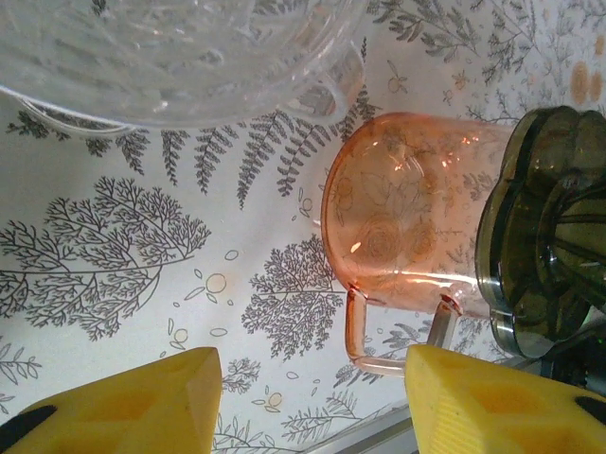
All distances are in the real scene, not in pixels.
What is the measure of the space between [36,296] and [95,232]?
2.8 cm

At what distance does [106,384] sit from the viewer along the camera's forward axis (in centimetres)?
7.2

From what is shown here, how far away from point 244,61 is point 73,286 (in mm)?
110

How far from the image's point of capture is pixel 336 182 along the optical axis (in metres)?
0.19

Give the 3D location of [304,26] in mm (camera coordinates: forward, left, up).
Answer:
(170, 1, 93)

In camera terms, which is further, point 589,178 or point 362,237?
point 362,237

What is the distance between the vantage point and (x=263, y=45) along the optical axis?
0.16 metres

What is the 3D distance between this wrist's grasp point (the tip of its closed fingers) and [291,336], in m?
0.10

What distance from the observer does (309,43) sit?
17.2cm

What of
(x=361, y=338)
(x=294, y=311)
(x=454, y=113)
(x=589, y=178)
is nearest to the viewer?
(x=589, y=178)

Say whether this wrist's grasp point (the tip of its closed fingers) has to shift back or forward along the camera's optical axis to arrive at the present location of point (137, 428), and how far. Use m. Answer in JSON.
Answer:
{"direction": "back", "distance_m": 0.037}

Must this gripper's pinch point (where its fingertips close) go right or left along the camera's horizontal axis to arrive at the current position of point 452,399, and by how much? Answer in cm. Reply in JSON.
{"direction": "right", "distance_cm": 2.4}

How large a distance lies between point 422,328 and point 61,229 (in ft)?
0.71

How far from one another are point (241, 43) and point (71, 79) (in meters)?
0.07

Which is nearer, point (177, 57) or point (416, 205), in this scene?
point (177, 57)

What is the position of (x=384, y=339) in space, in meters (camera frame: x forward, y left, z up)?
(0.229, -0.049, -0.070)

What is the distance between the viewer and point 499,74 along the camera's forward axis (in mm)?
267

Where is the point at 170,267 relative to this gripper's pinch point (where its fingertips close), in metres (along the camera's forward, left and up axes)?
(0.055, 0.056, 0.018)

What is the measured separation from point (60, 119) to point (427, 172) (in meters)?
0.19

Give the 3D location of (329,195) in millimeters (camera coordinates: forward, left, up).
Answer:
(188, -12, 16)

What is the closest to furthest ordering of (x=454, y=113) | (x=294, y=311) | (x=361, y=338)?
1. (x=294, y=311)
2. (x=361, y=338)
3. (x=454, y=113)

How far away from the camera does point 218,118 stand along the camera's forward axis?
152 mm

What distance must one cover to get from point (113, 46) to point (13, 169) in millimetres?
53

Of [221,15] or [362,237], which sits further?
[362,237]

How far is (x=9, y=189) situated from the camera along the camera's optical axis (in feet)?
0.38

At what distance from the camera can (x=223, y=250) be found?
160 mm

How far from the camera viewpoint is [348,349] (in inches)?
8.12
